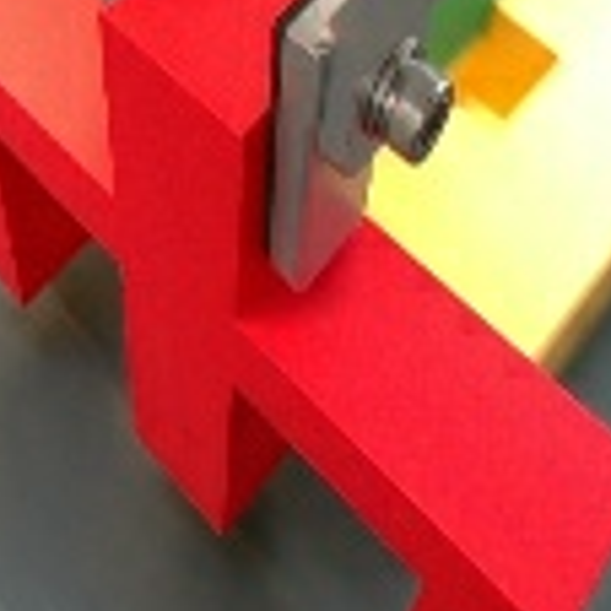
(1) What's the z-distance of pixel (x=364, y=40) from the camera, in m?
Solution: Estimated at 0.119 metres.
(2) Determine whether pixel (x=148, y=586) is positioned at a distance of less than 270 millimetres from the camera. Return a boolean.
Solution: true
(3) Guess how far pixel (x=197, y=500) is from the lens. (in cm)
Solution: Close to 21.3 centimetres.
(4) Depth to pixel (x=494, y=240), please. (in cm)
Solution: Approximately 20.6 centimetres.
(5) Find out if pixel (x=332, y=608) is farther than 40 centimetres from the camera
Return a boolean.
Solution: false
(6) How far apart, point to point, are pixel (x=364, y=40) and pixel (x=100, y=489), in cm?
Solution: I'd say 13.9 centimetres.
